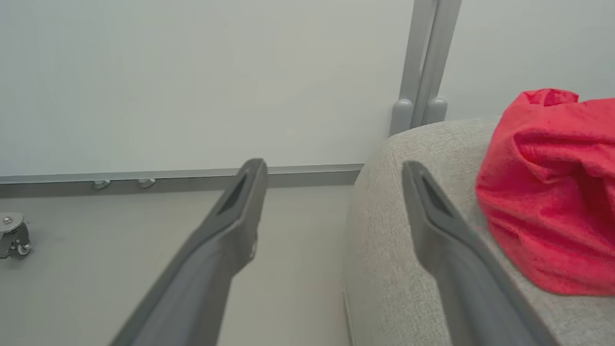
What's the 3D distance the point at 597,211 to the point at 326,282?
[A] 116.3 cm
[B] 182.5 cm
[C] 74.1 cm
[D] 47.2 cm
[D] 47.2 cm
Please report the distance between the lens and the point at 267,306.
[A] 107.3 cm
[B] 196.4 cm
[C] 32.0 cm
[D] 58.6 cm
[D] 58.6 cm
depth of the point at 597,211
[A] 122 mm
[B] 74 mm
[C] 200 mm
[C] 200 mm
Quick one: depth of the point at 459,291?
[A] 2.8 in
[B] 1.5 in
[A] 2.8 in
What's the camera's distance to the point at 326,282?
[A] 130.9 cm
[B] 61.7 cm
[B] 61.7 cm
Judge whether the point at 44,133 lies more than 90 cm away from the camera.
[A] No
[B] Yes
[A] No
